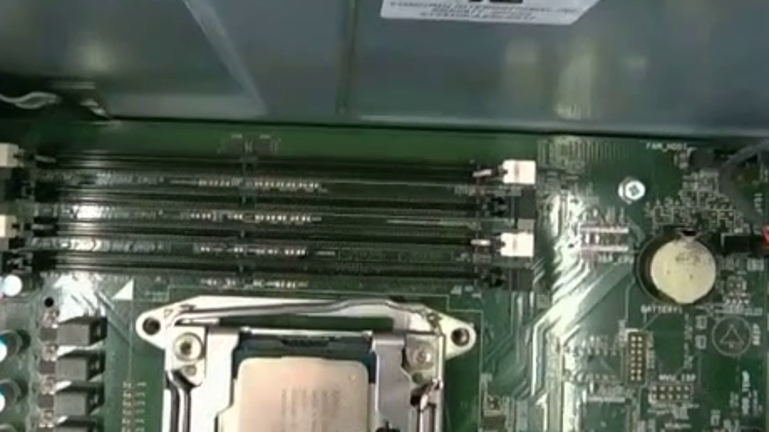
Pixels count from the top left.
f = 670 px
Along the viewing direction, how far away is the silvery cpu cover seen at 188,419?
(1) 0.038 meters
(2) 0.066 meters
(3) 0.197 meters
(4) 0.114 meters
3

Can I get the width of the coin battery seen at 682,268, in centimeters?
2.3 centimeters.

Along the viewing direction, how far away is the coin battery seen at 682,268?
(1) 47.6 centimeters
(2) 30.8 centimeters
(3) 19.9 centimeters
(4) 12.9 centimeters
3

